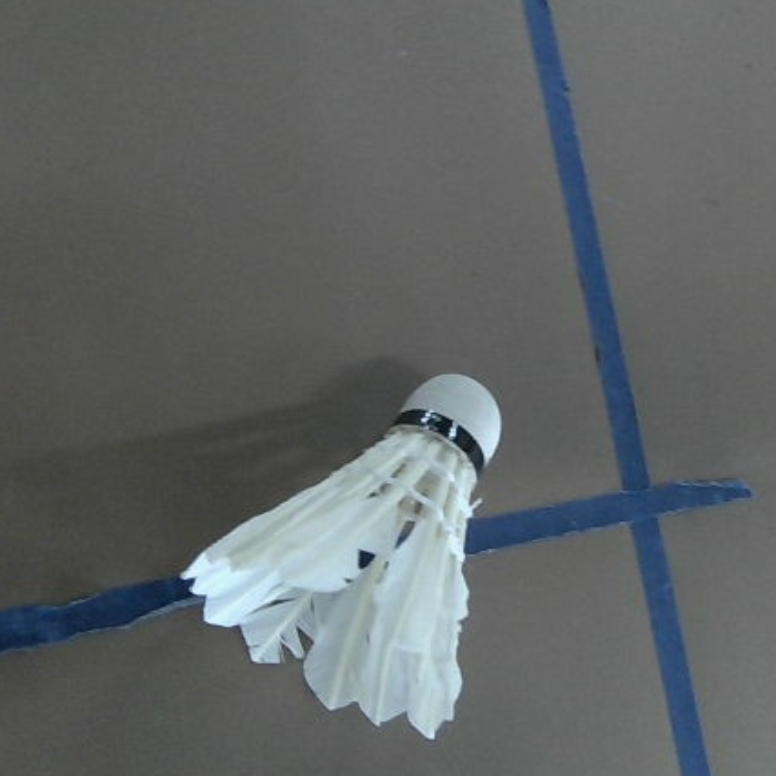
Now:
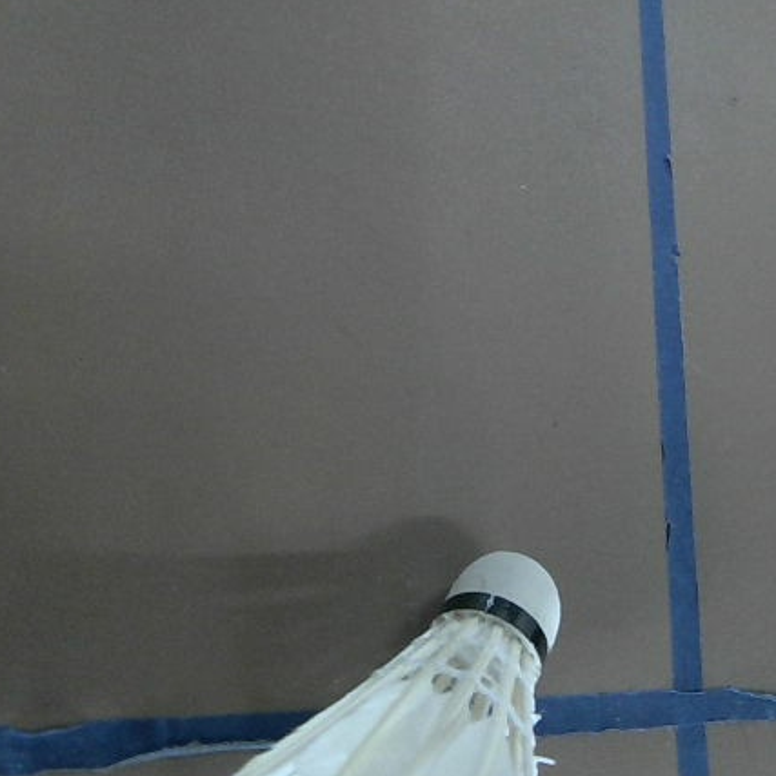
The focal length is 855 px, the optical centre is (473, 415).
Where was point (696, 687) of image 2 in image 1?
[644, 486]
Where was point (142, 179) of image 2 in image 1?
[45, 118]
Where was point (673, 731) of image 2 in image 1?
[627, 526]
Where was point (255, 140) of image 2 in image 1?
[141, 62]
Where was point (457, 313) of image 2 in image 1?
[363, 188]
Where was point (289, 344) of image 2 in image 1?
[212, 244]
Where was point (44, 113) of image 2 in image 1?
out of view
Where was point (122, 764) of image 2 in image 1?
[140, 619]
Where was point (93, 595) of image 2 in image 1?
[84, 488]
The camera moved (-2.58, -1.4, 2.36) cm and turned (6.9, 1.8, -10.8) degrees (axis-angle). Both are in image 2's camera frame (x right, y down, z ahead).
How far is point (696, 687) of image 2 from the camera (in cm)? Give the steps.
Match in image 1: (644, 486)
Lens distortion: small
Without the rotation = (644, 486) rotated by (-6.9, -1.8, 10.8) degrees = (593, 619)
Disparity in x = 593 - 696 = -103 px
Pixels from centre = 593 - 473 = 120 px
Depth = (focal length * move right - pixels from centre * move ahead) / disparity = (855 * (-2.58) - 120 * 2.36) / (-103) = (-2205.9 - 283.2) / (-103) = -2489.1 / (-103) = 24.2 cm
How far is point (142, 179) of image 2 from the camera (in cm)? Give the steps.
Match in image 1: (45, 118)
Lens distortion: small
Without the rotation = (45, 118) rotated by (-6.9, -1.8, 10.8) degrees = (81, 151)
Disparity in x = 81 - 142 = -61 px
Pixels from centre = 81 - 473 = -392 px
Depth = (focal length * move right - pixels from centre * move ahead) / disparity = (855 * (-2.58) - (-392) * 2.36) / (-61) = (-2205.9 - (-925.12)) / (-61) = -1280.78 / (-61) = 21.0 cm
